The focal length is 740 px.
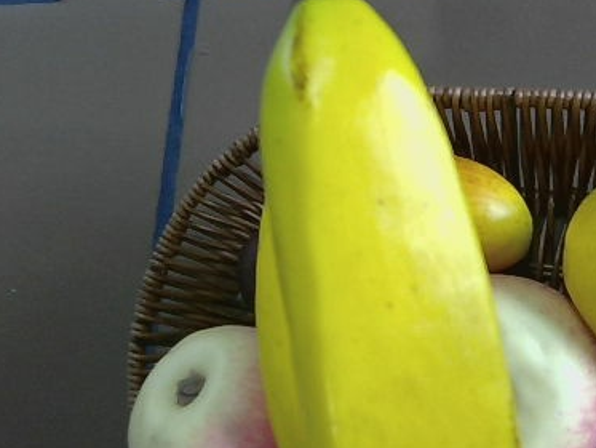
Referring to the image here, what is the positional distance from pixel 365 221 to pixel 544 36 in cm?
23.6

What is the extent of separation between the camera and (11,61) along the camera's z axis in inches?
17.80

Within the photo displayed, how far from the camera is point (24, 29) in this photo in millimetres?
450

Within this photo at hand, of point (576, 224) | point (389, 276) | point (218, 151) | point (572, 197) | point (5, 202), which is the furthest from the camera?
point (5, 202)

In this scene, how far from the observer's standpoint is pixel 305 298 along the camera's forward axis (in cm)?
12.1

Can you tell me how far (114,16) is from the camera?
422 mm

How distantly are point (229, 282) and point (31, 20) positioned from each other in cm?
21.9

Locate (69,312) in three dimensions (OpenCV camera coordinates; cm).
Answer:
(-12.4, 4.8, 41.5)

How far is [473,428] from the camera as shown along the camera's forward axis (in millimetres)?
116

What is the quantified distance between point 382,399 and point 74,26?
377mm

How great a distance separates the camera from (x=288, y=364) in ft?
0.567

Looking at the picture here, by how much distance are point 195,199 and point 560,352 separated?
6.75 inches

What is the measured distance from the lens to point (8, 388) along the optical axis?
0.428 m

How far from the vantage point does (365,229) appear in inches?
4.70

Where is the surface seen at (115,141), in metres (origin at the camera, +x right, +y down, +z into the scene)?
(-0.100, -0.046, 0.413)

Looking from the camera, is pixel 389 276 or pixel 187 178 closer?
pixel 389 276

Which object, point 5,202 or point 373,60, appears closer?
point 373,60

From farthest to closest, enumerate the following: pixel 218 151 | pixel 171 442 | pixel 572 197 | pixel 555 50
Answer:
pixel 218 151 → pixel 555 50 → pixel 572 197 → pixel 171 442

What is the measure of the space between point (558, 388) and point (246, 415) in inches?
4.11

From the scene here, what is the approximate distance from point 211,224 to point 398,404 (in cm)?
23.6

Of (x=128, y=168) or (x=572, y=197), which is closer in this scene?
(x=572, y=197)

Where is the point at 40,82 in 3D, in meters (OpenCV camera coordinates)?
(-0.150, -0.083, 0.440)

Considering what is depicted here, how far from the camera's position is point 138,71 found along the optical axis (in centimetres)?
41.1
